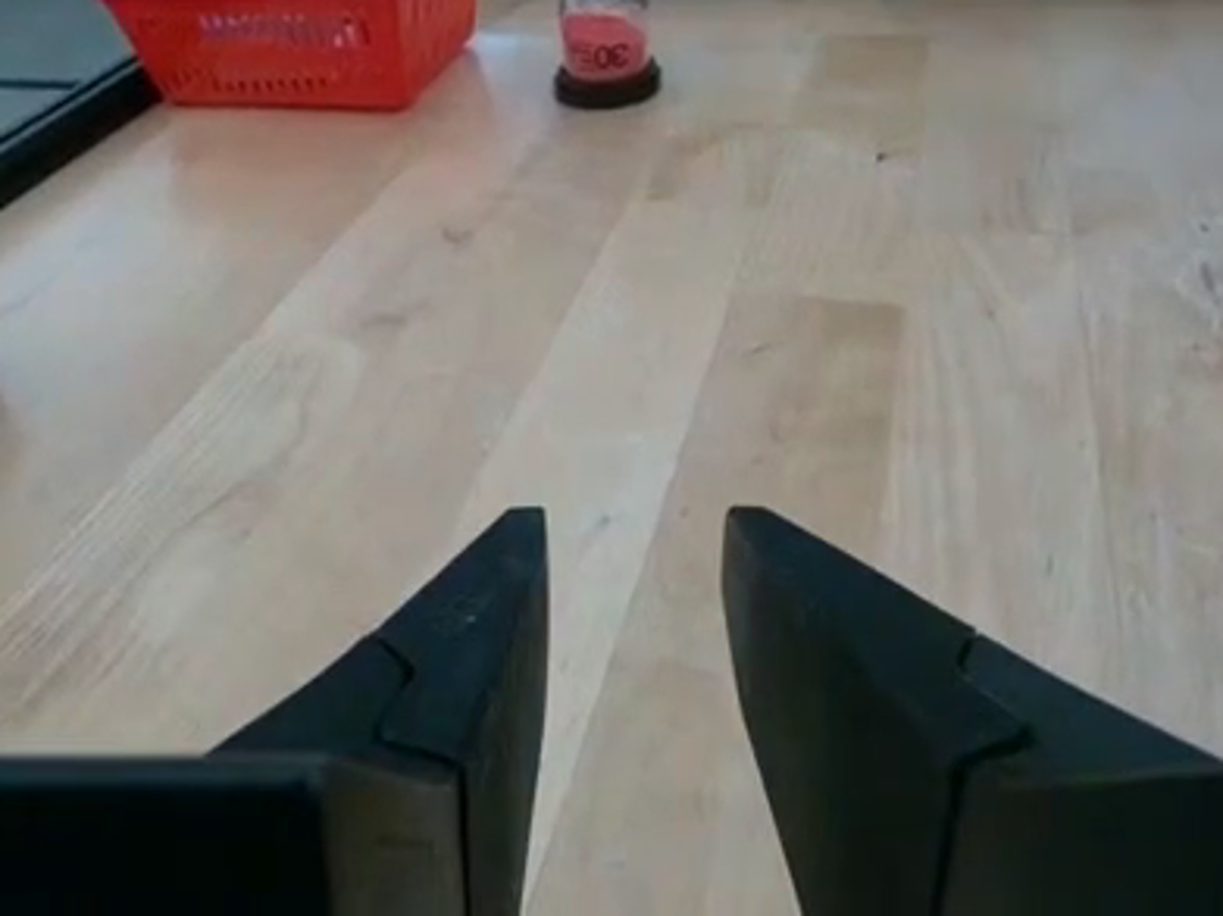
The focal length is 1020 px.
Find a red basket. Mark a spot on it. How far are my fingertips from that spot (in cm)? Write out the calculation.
Where the fingertips would meet: pixel (627, 541), depth ≈ 11.0 cm
Red basket: pixel (292, 10), depth ≈ 42.3 cm
Ahead = object depth - fingertip depth = 42.3 - 11.0 = 31.3 cm
Right of the fingertips ≈ -11.1 cm
Down from the fingertips ≈ -16.7 cm
Total distance = sqrt(ahead^2 + right^2 + down^2) = sqrt(31.3^2 + (-11.1)^2 + (-16.7)^2) = 37.2 cm
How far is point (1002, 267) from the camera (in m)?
0.295
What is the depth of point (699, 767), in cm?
18.2
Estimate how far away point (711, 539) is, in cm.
22.5
